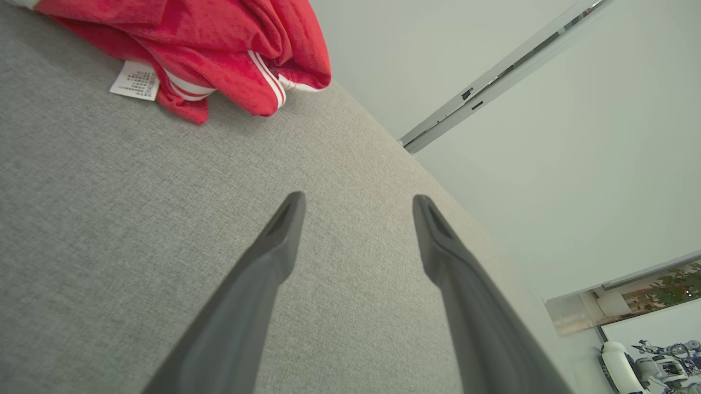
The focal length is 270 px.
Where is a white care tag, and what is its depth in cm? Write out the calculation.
Position in the image: (137, 82)
Edges: (117, 76), (158, 85)
Apparent size = √((158 - 117)² + (85 - 76)²) = 42 px
True size ≈ 2.7 cm
Distance from the camera = focal length · true size / apparent size = 270 · 2.7 / 42 = 17.4 cm
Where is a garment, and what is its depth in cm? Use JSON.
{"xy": [242, 47], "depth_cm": 18.9}
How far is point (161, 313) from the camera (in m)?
0.135
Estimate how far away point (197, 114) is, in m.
0.191
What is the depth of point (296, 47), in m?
0.225
